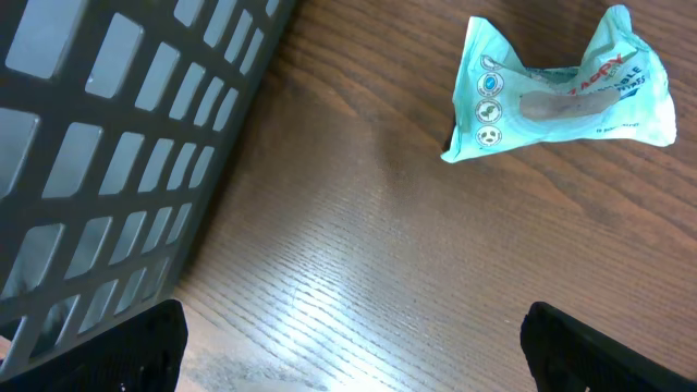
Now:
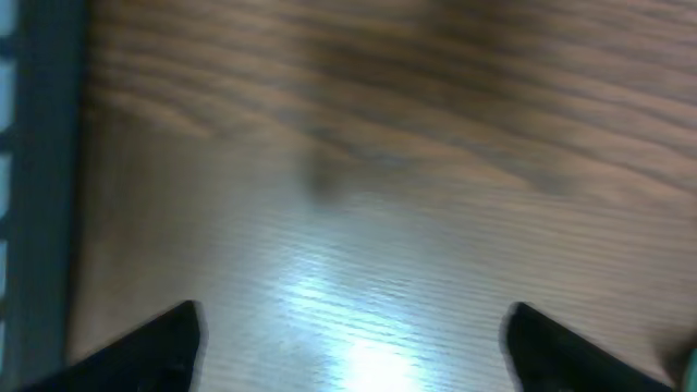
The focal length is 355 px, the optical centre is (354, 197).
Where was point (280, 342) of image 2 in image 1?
[361, 285]
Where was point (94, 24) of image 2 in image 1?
[297, 19]
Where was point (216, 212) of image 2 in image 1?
[343, 173]
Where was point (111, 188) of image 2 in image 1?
[270, 135]
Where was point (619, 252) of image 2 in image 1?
[644, 281]
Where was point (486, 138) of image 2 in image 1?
[561, 169]
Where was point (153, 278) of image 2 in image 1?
[278, 210]
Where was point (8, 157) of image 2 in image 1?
[236, 93]
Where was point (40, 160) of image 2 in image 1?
[245, 101]
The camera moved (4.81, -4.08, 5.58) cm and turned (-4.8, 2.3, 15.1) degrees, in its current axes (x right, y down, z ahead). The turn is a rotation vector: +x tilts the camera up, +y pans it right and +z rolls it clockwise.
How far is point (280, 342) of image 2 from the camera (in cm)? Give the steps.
In image 1: (361, 285)
Lens distortion: small
With the camera's turn undone = (361, 285) rotated by (4.8, -2.3, -15.1) degrees = (365, 251)
Disparity in y = 251 - 342 = -91 px
Pixels from centre = 251 - 197 = 54 px
Depth = (focal length · move down - pixels from centre · move ahead) / disparity = (355 · (-4.08) - 54 · 5.58) / (-91) = (-1448.4 - 301.32) / (-91) = -1749.72 / (-91) = 19.2 cm
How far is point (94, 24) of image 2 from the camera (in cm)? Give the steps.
In image 1: (297, 19)
Lens distortion: small
With the camera's turn undone = (297, 19) rotated by (4.8, -2.3, -15.1) degrees = (228, 3)
Disparity in x = 228 - 94 = 134 px
Pixels from centre = 228 - 354 = -126 px
Depth = (focal length · move right - pixels from centre · move ahead) / disparity = (355 · 4.81 - (-126) · 5.58) / 134 = (1707.55 - (-703.08)) / 134 = 2410.63 / 134 = 18.0 cm
